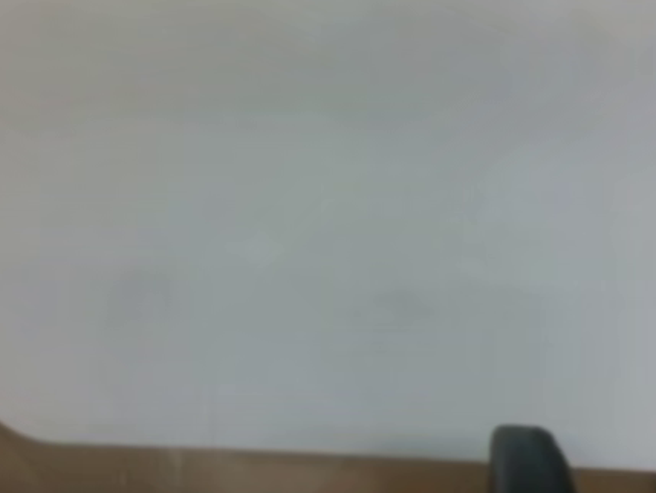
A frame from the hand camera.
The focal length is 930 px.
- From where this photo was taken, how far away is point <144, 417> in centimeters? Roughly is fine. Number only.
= 38
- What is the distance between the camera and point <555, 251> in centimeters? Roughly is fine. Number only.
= 40
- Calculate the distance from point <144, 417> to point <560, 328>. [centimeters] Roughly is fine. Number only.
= 18
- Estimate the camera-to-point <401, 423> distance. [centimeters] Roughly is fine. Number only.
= 38
